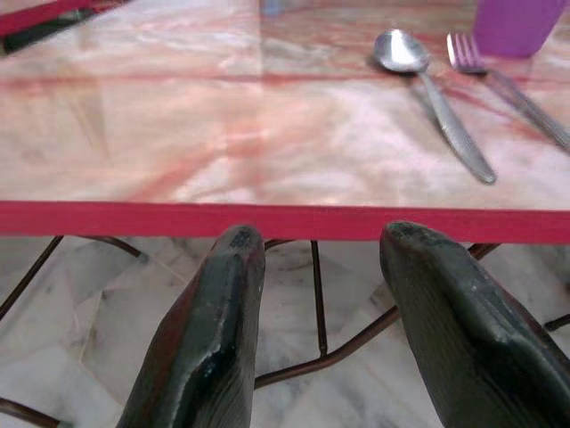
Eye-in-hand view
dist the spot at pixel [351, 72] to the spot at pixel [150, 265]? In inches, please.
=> 40.8 inches
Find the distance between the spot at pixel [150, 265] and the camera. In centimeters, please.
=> 113.1 centimeters
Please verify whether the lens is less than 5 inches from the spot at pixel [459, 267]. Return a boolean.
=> true
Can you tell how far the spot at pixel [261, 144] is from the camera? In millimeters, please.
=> 172 millimeters
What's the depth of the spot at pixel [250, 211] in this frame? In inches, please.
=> 5.5 inches
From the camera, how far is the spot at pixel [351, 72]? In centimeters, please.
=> 24.3 centimeters
